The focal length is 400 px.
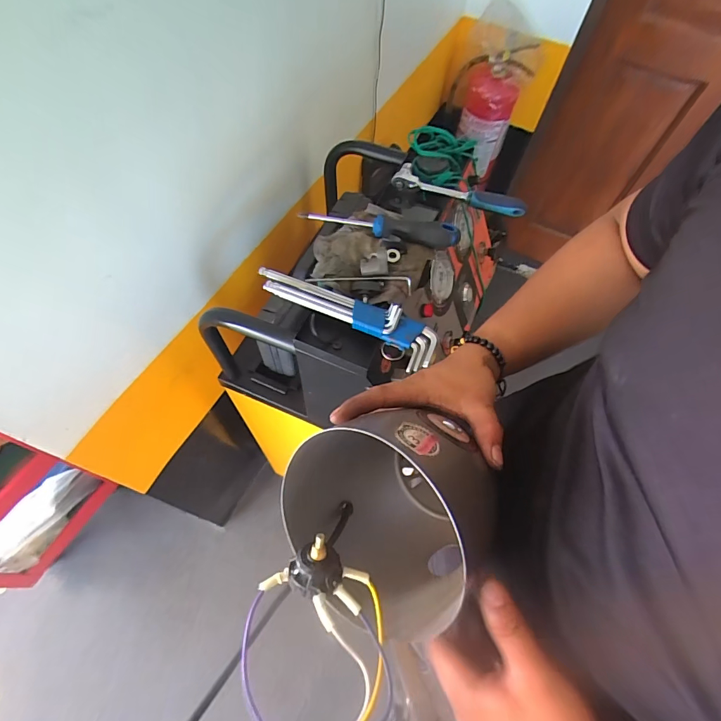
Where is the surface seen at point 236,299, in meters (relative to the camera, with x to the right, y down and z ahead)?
(-0.208, -0.101, 0.673)

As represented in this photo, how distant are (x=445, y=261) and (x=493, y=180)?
1013mm

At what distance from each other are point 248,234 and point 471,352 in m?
0.509

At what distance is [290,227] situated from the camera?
27.96 inches

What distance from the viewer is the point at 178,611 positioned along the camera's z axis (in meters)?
1.137

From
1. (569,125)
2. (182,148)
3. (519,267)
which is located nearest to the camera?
(182,148)

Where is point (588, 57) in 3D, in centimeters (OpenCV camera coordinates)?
(67.5, -89.6, 118.6)

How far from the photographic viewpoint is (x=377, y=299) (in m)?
0.469

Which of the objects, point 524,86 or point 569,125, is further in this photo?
point 569,125

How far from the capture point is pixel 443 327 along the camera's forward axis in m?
0.643

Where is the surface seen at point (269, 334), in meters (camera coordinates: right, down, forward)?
(-0.111, -0.031, 0.492)

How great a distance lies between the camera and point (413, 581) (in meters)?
0.328

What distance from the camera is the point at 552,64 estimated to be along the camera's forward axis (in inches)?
45.96

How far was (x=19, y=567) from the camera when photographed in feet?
3.326

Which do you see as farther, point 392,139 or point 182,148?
point 392,139

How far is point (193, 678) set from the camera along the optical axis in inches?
42.37

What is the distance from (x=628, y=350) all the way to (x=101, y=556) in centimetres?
148.7

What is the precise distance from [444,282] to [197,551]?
1092 millimetres

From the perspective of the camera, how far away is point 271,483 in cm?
126.6

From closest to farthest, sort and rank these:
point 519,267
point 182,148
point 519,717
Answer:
point 519,717 → point 182,148 → point 519,267

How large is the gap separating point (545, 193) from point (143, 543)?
1817 mm

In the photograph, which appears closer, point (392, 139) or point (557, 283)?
point (557, 283)

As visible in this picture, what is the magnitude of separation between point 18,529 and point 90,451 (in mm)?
696
